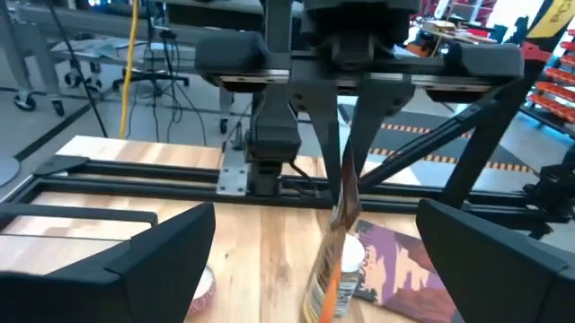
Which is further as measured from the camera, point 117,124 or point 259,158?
point 117,124

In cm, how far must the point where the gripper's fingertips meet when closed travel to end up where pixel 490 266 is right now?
5.5

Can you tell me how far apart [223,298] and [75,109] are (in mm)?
2510

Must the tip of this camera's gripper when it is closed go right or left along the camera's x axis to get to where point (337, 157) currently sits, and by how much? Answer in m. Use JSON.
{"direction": "right", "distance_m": 0.019}

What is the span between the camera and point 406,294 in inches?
16.10

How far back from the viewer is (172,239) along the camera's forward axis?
7.7 centimetres

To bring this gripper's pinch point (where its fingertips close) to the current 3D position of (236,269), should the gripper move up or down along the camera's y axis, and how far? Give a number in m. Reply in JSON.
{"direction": "down", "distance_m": 0.130}

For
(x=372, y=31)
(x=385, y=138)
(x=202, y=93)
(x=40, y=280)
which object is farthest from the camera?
(x=202, y=93)

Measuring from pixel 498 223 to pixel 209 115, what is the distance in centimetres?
218.7

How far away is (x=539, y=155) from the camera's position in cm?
279.8

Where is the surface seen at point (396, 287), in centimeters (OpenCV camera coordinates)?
(15.4, 17.8, 41.7)

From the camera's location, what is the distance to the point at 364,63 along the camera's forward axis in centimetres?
16.5

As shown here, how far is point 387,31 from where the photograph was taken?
0.531ft

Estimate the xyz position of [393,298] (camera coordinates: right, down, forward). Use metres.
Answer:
(0.144, 0.186, 0.400)

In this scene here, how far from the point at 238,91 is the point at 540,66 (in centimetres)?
45.2

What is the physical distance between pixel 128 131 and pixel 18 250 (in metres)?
2.046

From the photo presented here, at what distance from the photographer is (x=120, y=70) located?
2739mm

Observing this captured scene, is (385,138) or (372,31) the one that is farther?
(385,138)

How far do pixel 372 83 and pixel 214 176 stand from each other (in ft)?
1.476

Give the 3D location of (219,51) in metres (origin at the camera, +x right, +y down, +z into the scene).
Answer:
(-0.041, -0.066, 0.169)

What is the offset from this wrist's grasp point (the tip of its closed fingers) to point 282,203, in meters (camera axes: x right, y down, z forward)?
(-0.023, 0.052, 0.426)

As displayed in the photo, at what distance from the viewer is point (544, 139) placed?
10.603 feet

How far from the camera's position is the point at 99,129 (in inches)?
80.35

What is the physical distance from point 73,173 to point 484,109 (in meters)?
0.709

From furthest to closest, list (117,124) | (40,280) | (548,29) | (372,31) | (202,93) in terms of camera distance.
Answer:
(202,93) → (117,124) → (548,29) → (372,31) → (40,280)

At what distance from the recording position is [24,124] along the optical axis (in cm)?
195.3

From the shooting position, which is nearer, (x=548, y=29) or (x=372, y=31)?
(x=372, y=31)
